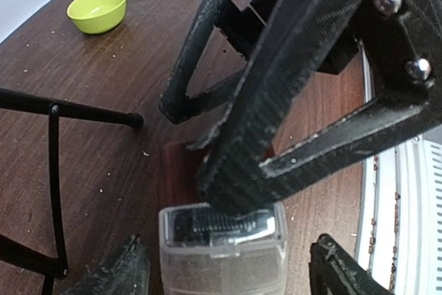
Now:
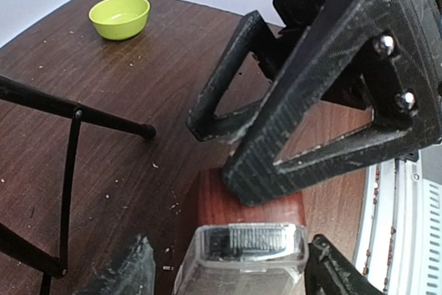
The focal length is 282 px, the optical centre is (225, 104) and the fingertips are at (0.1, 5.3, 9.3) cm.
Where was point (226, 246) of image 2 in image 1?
[190, 230]
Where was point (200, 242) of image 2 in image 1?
[163, 227]
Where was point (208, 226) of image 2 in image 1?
[170, 208]
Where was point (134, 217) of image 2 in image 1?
[130, 209]
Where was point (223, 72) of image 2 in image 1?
[189, 52]
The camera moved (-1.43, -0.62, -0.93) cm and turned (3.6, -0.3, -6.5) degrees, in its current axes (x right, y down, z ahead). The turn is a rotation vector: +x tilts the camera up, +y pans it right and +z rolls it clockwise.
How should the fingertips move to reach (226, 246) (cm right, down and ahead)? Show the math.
In image 1: (190, 230)
Lens distortion: large, but it mostly cancels out here
Corrected for the turn = (190, 230) rotated by (-3.6, 0.3, 6.5) degrees = (175, 247)
Disparity in x = 175 - 226 = -51 px
Pixels from centre = 175 - 225 = -50 px
Depth = (focal length * move right - pixels from centre * move ahead) / disparity = (282 * (-1.43) - (-50) * (-0.93)) / (-51) = (-403.26 - 46.5) / (-51) = -449.76 / (-51) = 8.8 cm
Right of the camera ≈ 0.0 cm
Down from the camera ≈ 4.9 cm
From the fingertips = (right, down, depth) - fingertips = (0.0, 4.9, 8.8) - (0.1, 5.3, 9.3) = (-0.1, -0.4, -0.5) cm
Between the fingers? yes
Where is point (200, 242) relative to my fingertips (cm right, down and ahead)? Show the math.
In image 1: (163, 227)
Lens distortion: large, but it mostly cancels out here
Corrected for the turn = (163, 227) rotated by (-3.6, 0.3, 6.5) degrees = (148, 240)
Disparity in x = 148 - 200 = -52 px
Pixels from centre = 148 - 225 = -77 px
Depth = (focal length * move right - pixels from centre * move ahead) / disparity = (282 * (-1.43) - (-77) * (-0.93)) / (-52) = (-403.26 - 71.61) / (-52) = -474.87 / (-52) = 9.1 cm
Right of the camera ≈ -0.9 cm
Down from the camera ≈ 4.9 cm
From the fingertips = (right, down, depth) - fingertips = (-0.9, 4.9, 9.1) - (0.1, 5.3, 9.3) = (-1.0, -0.4, -0.2) cm
Between the fingers? yes
